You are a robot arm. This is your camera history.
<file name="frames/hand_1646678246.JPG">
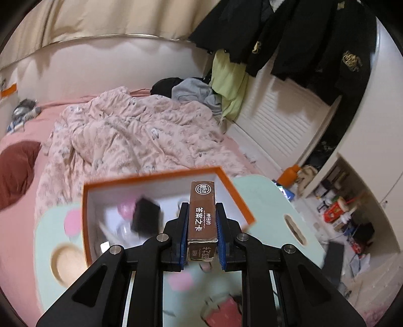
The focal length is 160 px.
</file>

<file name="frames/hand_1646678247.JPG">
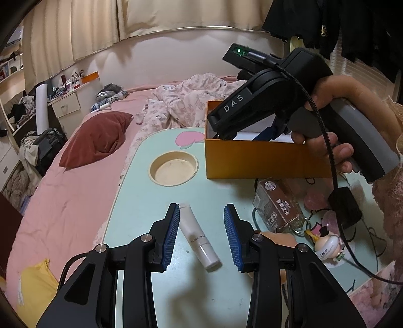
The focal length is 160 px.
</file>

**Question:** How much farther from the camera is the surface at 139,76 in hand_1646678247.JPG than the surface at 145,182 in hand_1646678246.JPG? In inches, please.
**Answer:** 38.8 inches.

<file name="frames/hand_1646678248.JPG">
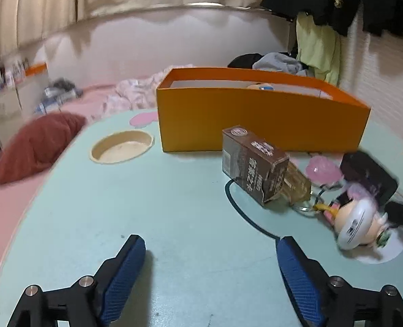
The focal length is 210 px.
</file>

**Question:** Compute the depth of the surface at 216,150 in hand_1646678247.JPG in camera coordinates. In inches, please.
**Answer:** 7.2 inches.

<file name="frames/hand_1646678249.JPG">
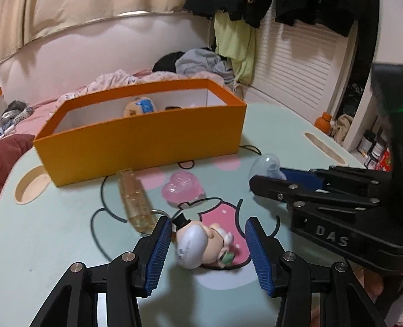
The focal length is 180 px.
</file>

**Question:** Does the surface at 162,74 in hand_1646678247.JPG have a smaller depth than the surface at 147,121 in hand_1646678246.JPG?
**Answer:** No.

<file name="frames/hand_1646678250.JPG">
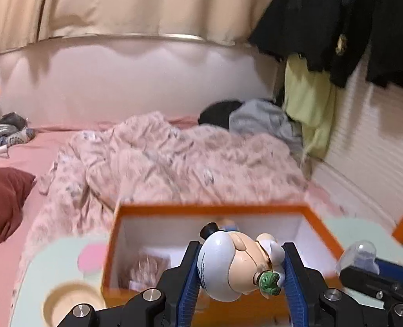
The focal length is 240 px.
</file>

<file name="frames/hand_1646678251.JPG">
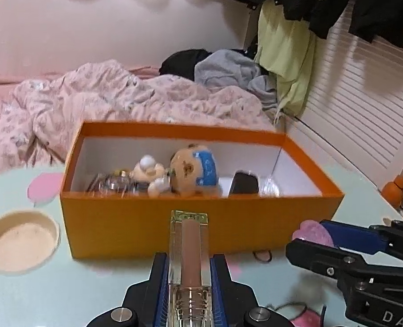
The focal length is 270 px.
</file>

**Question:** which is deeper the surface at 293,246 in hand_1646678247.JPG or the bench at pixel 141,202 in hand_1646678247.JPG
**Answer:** The bench at pixel 141,202 in hand_1646678247.JPG.

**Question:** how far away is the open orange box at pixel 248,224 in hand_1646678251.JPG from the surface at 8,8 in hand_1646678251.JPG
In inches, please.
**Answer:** 60.1 inches.

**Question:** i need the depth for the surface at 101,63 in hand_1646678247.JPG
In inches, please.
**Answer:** 40.8 inches.

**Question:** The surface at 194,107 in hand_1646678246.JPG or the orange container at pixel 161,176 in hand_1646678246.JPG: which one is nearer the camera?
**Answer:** The orange container at pixel 161,176 in hand_1646678246.JPG.

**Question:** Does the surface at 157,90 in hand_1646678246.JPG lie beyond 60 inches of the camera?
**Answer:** No.

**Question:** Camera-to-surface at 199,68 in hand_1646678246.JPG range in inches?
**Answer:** 49.8 inches.

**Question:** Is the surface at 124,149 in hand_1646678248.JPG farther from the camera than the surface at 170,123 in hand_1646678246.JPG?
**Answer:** No.

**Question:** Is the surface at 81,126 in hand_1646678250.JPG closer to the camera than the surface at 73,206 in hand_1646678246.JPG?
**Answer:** No.

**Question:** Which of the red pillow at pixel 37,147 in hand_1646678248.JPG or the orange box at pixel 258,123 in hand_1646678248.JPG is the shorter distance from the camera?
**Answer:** The orange box.

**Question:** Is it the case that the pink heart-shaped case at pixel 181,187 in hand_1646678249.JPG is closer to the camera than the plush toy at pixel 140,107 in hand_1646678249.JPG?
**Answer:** Yes.

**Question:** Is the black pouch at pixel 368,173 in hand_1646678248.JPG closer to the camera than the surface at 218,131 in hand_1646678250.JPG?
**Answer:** Yes.

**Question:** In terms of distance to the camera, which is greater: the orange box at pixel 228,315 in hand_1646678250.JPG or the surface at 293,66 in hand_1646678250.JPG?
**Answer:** The surface at 293,66 in hand_1646678250.JPG.

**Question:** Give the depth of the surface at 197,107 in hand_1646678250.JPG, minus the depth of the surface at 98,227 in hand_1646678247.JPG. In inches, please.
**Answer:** 42.9 inches.

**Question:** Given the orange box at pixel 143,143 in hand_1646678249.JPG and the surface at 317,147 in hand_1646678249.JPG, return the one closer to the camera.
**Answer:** The orange box at pixel 143,143 in hand_1646678249.JPG.

